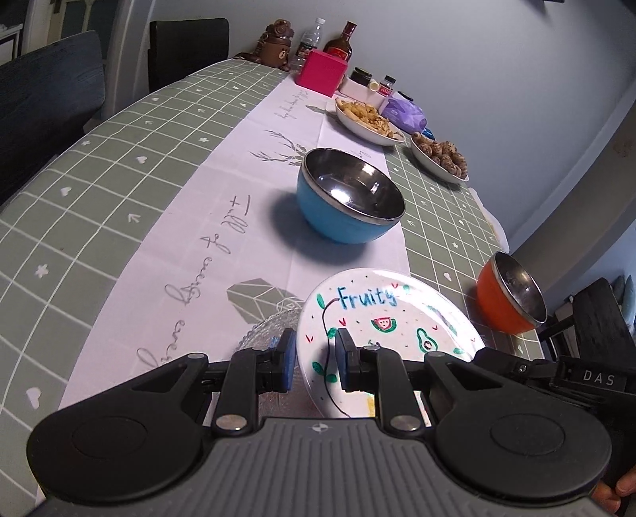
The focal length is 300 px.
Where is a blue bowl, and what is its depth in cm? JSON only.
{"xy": [369, 203], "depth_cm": 35.2}
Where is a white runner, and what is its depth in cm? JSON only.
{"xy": [233, 236], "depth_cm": 28.7}
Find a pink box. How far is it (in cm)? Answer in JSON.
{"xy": [323, 70], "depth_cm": 72.1}
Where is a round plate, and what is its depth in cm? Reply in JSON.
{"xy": [436, 169], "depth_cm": 63.4}
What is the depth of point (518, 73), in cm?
80.5
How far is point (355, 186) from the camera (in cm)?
35.9
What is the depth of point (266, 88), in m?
0.628
